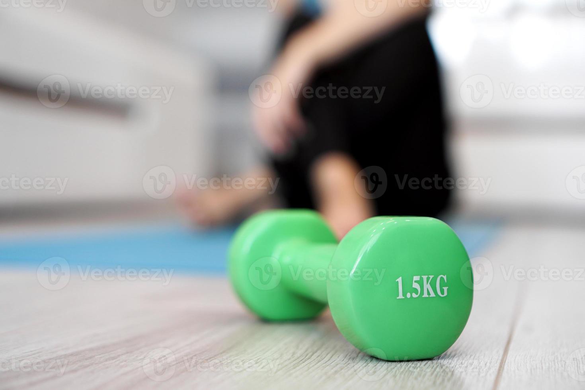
The surface at (x=361, y=238) from the green dumbbell at (x=358, y=278), distance, in mm? Format: JSON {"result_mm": 22}
Tell me the distance from the viewpoint to the green dumbbell. [mm] Format: JSON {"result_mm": 447}
hey which is further back, the surface at (x=285, y=298) or the surface at (x=361, y=238)
Format: JSON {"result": "surface at (x=285, y=298)"}
Judging from the image, how far is the surface at (x=285, y=298) from the surface at (x=337, y=275), in mm? Format: JSON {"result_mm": 92}
Compute the depth of the surface at (x=429, y=272) in camera coordinates. [mm] Format: JSON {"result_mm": 452}
Depth to the surface at (x=337, y=275), please. [mm] Format: JSON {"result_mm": 454}
